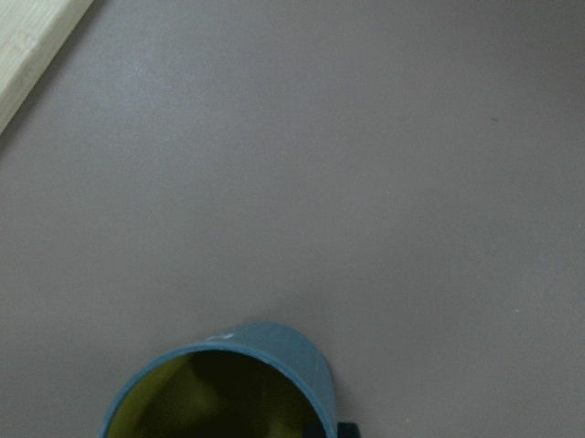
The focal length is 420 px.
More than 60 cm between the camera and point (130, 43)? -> no
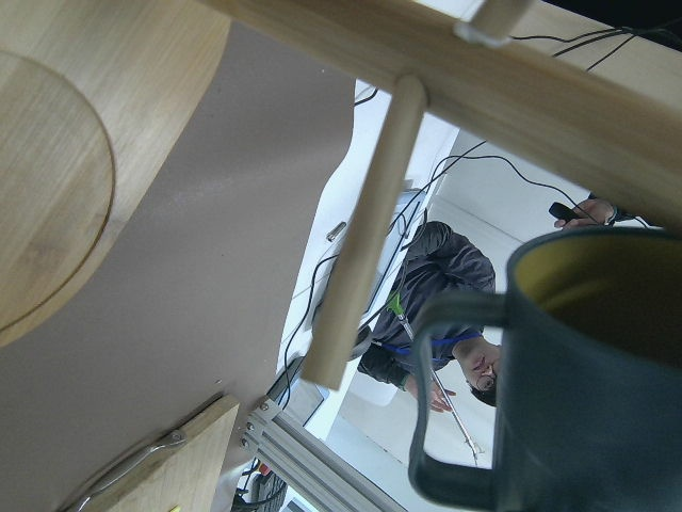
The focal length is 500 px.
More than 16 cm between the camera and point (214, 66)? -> yes
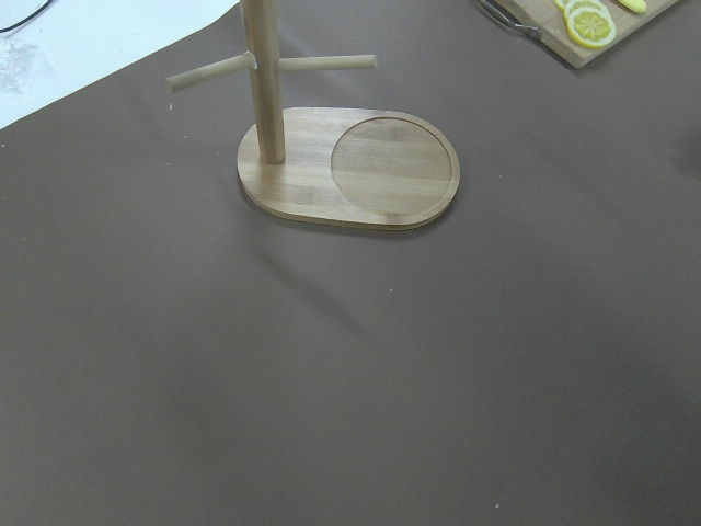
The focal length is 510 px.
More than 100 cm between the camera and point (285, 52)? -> no
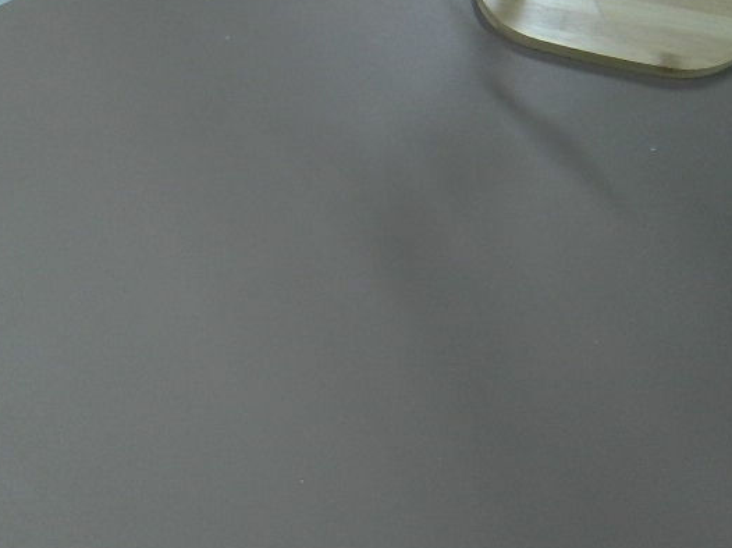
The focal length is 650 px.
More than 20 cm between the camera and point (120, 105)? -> yes
